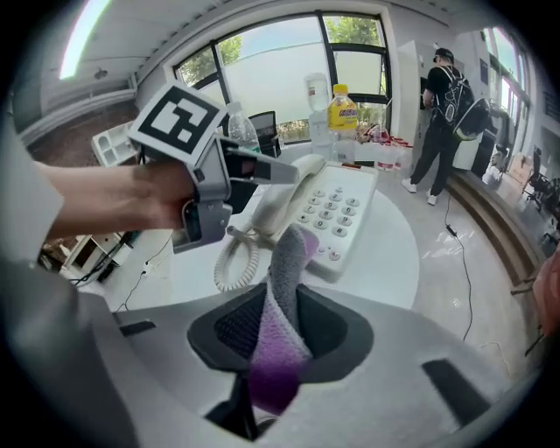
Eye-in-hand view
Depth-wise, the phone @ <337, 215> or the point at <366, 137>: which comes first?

Between the phone @ <337, 215> and the point at <366, 137>, the one that comes first in depth is the phone @ <337, 215>.

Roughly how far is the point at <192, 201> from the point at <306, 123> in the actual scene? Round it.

As the crow flies, the point at <192, 201> to the point at <306, 123> is 249 centimetres.

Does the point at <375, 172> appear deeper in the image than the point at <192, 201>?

Yes

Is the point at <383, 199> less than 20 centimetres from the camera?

No

